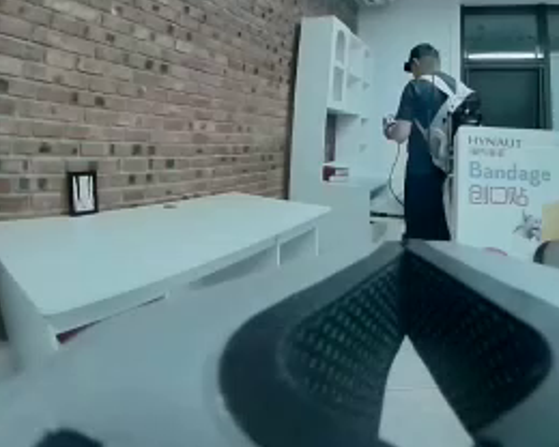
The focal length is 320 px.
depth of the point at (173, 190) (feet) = 5.3
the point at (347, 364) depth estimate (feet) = 0.3
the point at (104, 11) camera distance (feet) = 3.5
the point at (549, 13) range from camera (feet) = 7.0
